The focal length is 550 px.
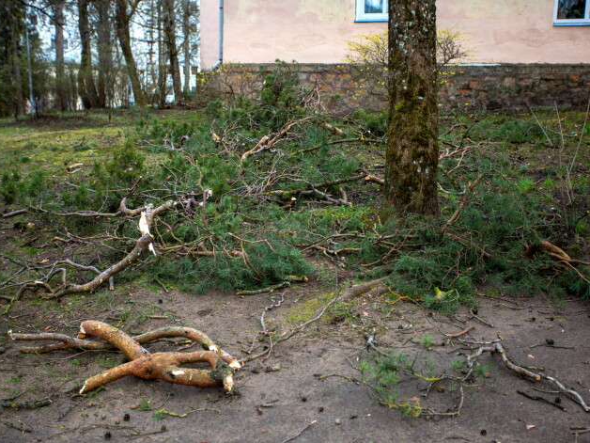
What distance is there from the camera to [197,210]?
562 centimetres

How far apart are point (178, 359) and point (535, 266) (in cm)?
304

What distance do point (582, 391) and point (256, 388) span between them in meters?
1.90

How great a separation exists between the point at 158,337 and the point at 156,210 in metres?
1.91

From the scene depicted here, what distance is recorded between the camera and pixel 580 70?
11083 millimetres

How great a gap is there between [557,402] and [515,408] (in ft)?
0.84

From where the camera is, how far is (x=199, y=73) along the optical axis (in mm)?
13724

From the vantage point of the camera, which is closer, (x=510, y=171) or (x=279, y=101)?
(x=510, y=171)

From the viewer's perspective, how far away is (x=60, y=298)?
464 centimetres

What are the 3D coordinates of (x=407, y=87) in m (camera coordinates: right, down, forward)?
(1.08, -1.29, 5.22)

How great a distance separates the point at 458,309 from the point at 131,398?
2479 mm

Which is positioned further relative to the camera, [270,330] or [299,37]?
[299,37]

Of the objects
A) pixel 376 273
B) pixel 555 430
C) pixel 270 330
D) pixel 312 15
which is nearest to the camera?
pixel 555 430

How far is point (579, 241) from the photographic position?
5028 mm

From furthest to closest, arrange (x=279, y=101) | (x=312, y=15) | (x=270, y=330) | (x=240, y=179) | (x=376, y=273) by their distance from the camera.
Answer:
(x=312, y=15) → (x=279, y=101) → (x=240, y=179) → (x=376, y=273) → (x=270, y=330)

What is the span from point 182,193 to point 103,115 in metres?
10.8

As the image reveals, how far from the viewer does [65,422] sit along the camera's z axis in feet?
9.87

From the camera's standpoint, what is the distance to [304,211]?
6.19 metres

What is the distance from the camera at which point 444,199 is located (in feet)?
20.9

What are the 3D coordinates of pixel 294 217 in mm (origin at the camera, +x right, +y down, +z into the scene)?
(-5, -40, 5735)

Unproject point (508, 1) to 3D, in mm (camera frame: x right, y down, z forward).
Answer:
(4384, -4509, 11150)

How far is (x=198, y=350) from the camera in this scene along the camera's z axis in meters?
3.73

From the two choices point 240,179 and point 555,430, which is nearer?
point 555,430
